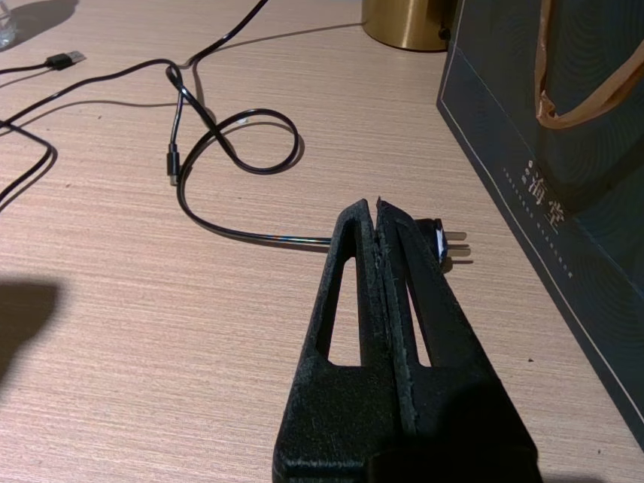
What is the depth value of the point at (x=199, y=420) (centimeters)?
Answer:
23.2 cm
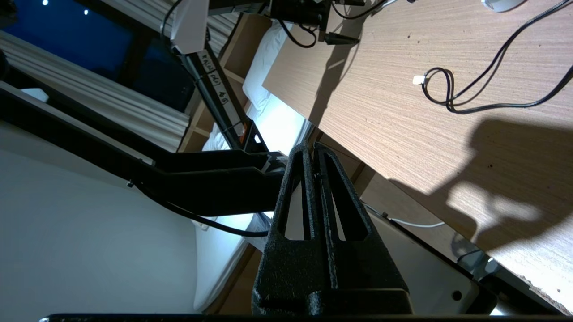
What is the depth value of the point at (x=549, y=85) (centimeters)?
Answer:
27.9 cm
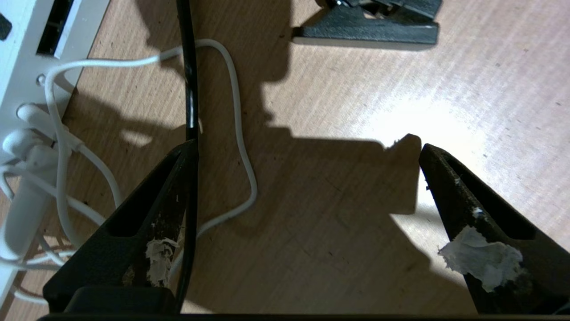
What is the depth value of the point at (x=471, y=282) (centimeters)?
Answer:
8.3 cm
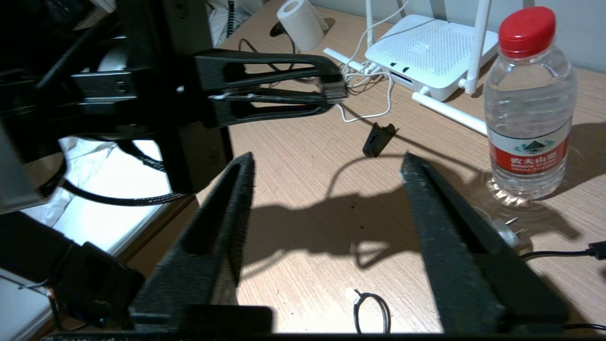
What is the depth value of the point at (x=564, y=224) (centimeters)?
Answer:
31.0 cm
